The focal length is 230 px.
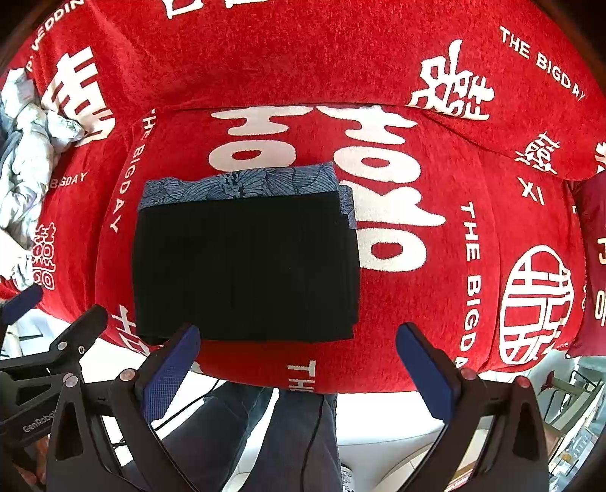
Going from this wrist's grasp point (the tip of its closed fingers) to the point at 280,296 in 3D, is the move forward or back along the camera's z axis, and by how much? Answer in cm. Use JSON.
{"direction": "forward", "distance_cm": 10.1}

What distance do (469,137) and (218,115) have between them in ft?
1.493

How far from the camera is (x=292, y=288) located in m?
0.231

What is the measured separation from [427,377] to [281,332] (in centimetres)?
17.2

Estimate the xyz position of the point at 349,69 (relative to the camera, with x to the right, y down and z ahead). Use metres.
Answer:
(0.071, -0.260, 0.244)

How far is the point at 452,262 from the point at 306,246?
21.4 cm

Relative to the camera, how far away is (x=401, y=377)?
0.920 feet

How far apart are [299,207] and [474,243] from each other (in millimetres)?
271

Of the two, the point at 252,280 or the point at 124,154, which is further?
the point at 124,154

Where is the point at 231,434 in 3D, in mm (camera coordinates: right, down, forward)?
(-128, 338, 327)

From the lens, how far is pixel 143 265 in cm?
23.9

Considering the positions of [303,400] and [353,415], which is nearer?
[303,400]

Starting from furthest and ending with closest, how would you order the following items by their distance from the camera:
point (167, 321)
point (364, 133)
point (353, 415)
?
point (353, 415) → point (364, 133) → point (167, 321)

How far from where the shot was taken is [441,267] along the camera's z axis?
0.276 m

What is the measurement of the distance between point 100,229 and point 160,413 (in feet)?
1.513

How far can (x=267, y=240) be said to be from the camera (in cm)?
23.4

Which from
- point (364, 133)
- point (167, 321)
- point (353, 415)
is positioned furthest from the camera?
point (353, 415)

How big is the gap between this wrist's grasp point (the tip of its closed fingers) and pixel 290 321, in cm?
10.5

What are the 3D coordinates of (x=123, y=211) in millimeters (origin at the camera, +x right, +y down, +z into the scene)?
(-312, -76, 322)

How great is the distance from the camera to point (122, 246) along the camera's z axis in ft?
1.034

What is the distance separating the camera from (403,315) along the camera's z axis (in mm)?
271

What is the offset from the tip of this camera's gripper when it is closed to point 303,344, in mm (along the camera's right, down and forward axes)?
(4, 76, 145)

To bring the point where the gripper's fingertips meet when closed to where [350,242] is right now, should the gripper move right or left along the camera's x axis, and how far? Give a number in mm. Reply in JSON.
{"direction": "right", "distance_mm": 53}

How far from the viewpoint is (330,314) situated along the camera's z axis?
0.750ft

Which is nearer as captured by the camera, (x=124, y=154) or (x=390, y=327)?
(x=390, y=327)

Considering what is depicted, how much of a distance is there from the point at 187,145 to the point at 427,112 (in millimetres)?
414

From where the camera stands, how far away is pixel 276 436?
0.969ft
